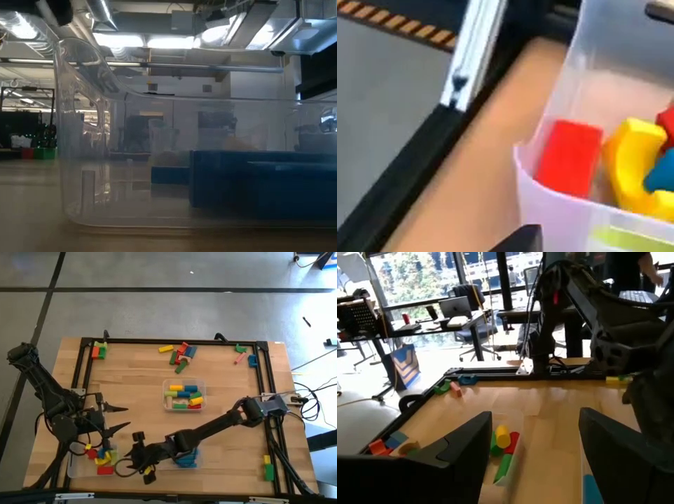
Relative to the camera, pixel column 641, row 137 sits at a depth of 0.25 m.
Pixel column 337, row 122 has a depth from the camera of 1.41 m.
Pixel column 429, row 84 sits 1.54 m from the camera.
